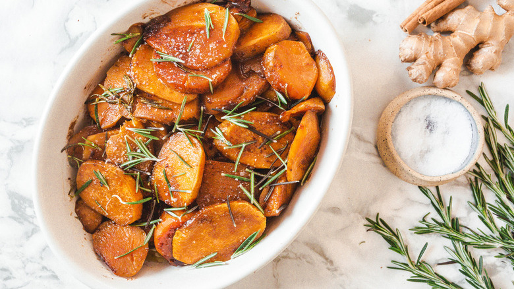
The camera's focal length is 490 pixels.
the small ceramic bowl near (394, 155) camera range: 41.9 cm
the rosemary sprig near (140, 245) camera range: 37.7 cm
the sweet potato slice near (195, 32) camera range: 36.2 cm
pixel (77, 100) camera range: 37.9 cm
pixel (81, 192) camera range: 38.2 cm
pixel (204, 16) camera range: 36.1 cm
